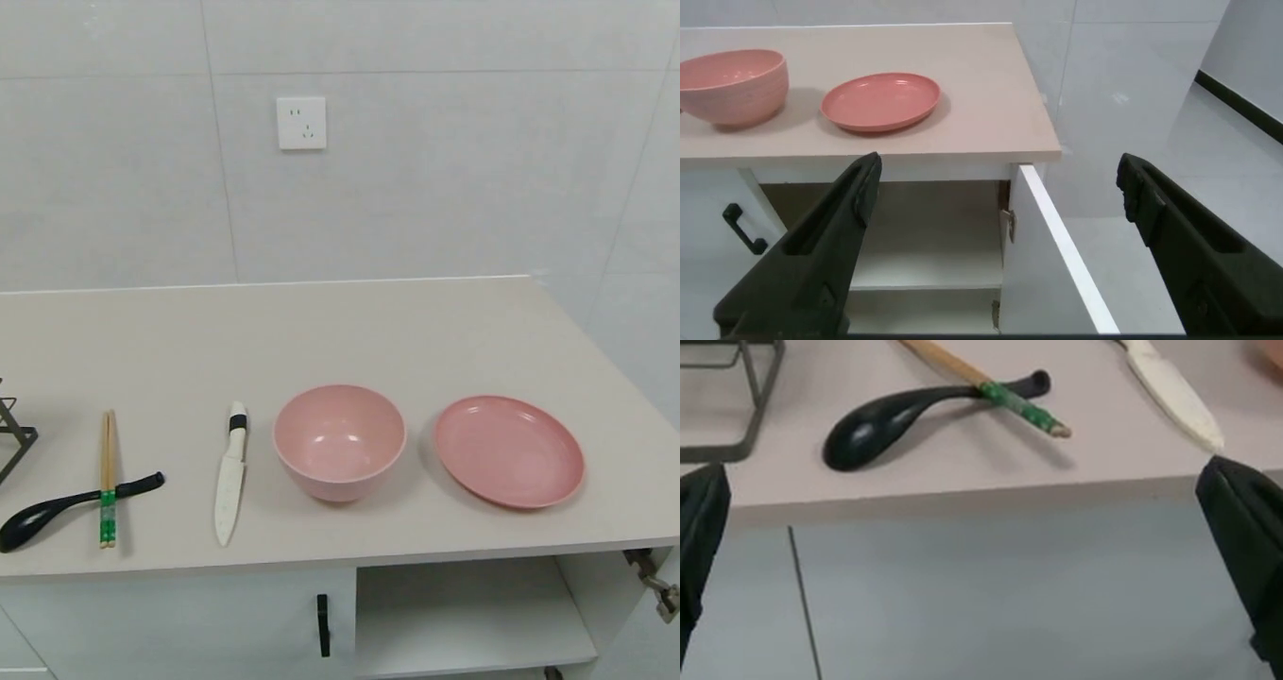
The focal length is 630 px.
Operator: How far does the spoon seen at (874, 428) lie from the point of view of this shot?
Robot: roughly 353mm
Operator: how much deeper in the frame is the point at (972, 403) than the point at (820, 488)
Robot: roughly 70mm
Operator: Compare the depth of the point at (1024, 425) and the point at (1276, 534); which is closer to the camera?
Robot: the point at (1276, 534)
Operator: What's the depth to the point at (758, 358)?
Robot: roughly 444mm
Operator: Distance of the point at (1217, 438) from camera < 800mm? Return a boolean.
Robot: true
